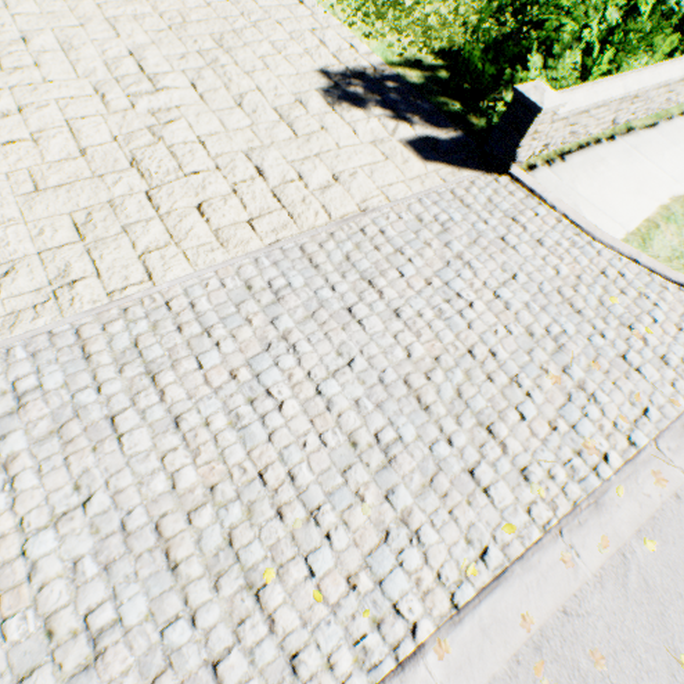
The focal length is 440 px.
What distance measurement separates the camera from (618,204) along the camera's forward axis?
564cm

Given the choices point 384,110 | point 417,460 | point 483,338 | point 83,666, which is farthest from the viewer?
point 384,110

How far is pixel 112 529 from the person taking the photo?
2.81m

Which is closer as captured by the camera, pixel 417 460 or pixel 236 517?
pixel 236 517

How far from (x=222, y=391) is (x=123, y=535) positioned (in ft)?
3.69

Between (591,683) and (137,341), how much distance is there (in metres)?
3.89

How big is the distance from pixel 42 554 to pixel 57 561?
0.10 m

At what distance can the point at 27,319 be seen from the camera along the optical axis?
134 inches

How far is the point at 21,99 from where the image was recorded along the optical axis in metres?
4.60

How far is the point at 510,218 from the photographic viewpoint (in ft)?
17.0

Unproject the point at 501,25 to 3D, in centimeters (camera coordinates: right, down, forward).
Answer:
(182, -362, 491)

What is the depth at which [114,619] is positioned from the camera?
260 cm

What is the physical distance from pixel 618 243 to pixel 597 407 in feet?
7.46

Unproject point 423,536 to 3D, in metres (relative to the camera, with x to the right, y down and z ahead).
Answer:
(0.55, 1.34, 3.23)

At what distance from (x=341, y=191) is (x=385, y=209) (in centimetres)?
54

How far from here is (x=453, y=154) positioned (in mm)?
5667

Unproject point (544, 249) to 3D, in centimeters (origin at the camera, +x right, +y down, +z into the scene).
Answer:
(224, -104, 500)

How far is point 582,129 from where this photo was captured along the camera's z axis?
601 centimetres

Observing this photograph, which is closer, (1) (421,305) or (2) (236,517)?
(2) (236,517)

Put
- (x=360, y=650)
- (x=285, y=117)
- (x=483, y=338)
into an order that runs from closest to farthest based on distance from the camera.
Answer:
(x=360, y=650) → (x=483, y=338) → (x=285, y=117)

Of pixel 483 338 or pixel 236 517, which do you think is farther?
pixel 483 338

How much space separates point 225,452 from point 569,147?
6038 mm

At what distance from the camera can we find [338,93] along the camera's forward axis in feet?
19.2
